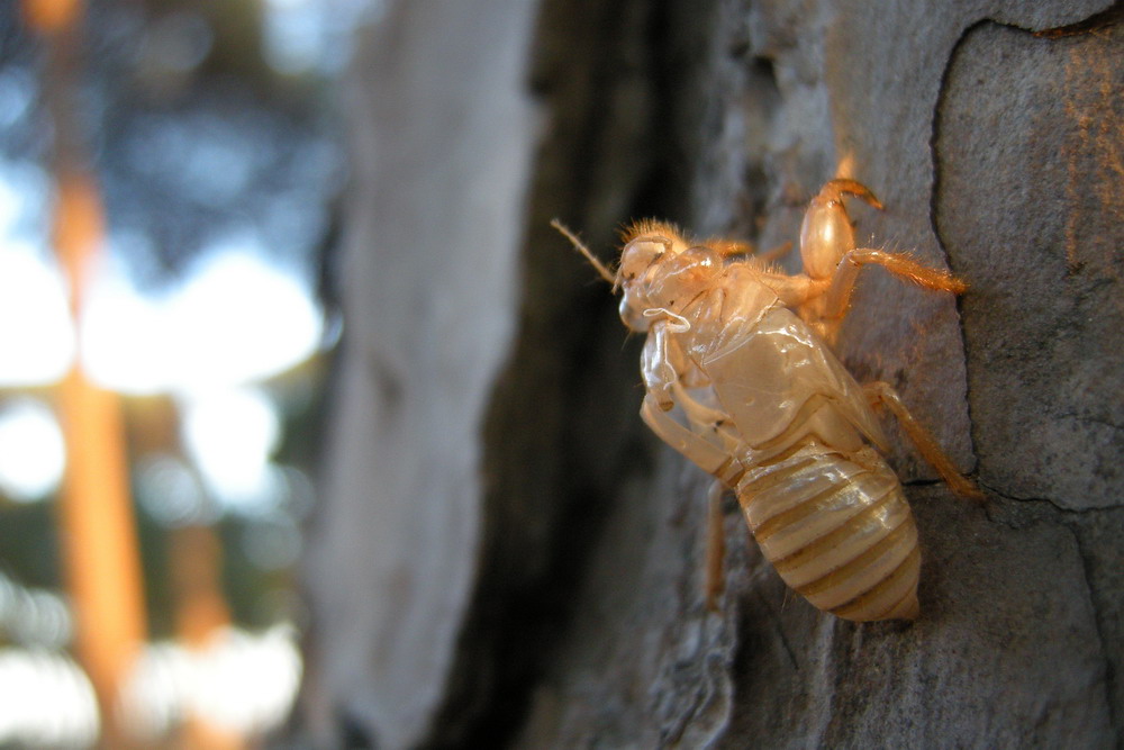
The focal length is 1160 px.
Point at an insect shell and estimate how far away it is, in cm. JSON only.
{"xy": [781, 403], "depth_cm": 6.3}
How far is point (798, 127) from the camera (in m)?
0.076
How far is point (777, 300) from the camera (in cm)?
6.8
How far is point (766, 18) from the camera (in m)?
0.076
